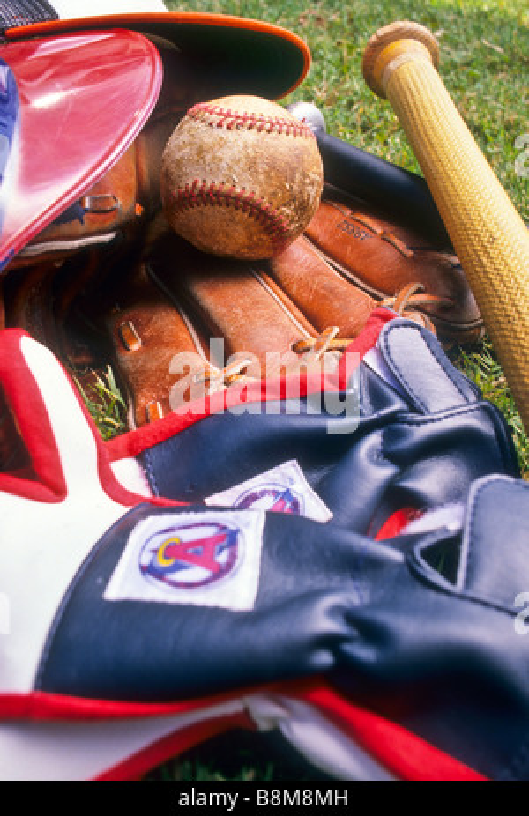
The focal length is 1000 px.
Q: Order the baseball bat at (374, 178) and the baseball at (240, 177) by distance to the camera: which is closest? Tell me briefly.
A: The baseball, I think.
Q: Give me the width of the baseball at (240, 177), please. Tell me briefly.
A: Approximately 7.1 cm.
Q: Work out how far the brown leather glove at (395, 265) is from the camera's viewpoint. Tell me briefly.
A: Depth: 48.6 cm.
